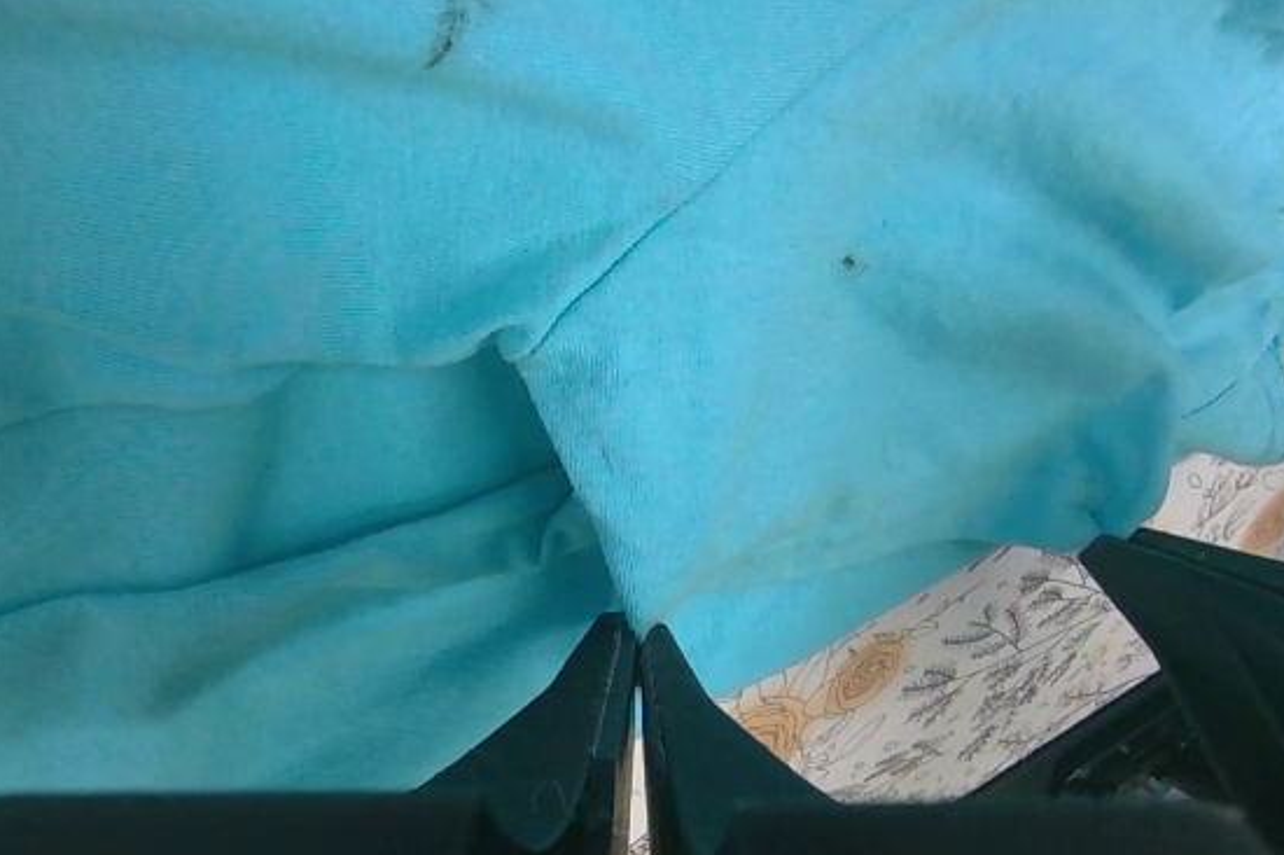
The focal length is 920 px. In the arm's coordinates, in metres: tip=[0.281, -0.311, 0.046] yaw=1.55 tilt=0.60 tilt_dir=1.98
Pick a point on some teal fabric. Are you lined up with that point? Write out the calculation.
Teal fabric: at (391, 318)
Going straight down, the gripper lands at: (565, 562)
Offset right in the picture ≈ -0.025 m
Offset up in the picture ≈ 0.055 m
Picture right, in the arm's axes = (cos(yaw), sin(yaw)) = (cos(1.55), sin(1.55)) = (0.021, 1.000)
Picture up, in the arm's axes = (-sin(yaw), cos(yaw)) = (-1.000, 0.021)
Move = offset right * picture right + offset up * picture up = -0.025 * (0.021, 1.000) + 0.055 * (-1.000, 0.021) = (-0.056, -0.024) m
New position = tip + move = (0.281, -0.311) + (-0.056, -0.024) = (0.225, -0.335) m
Length of the move = sqrt((-0.056)^2 + (-0.024)^2) = 0.061 m
Lined up (within 0.02 m)? 0.061 >= 0.02, so no
